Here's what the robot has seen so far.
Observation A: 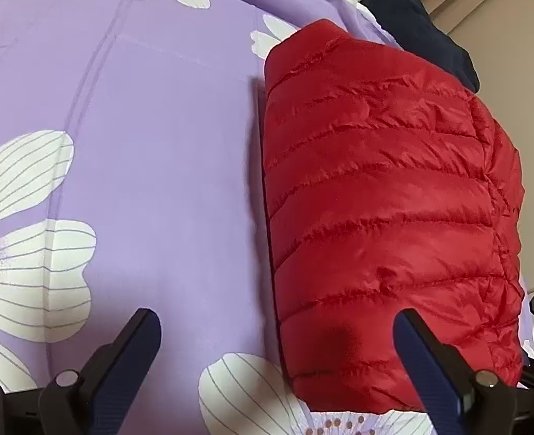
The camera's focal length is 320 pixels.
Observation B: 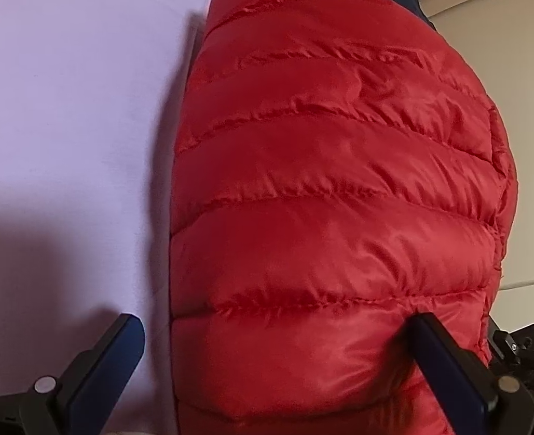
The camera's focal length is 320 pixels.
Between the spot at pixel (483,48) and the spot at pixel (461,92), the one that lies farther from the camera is the spot at pixel (483,48).
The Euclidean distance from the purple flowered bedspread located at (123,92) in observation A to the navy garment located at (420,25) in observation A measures 538 mm.
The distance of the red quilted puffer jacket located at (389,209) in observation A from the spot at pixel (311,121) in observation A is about 92 mm.
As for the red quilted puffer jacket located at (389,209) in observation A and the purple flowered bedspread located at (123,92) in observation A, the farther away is the purple flowered bedspread.
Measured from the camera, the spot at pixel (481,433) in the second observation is 53 mm away.
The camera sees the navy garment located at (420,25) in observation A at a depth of 485 mm.
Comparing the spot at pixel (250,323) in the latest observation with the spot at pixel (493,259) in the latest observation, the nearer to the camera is the spot at pixel (250,323) in the latest observation.
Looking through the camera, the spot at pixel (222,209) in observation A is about 242 mm away.
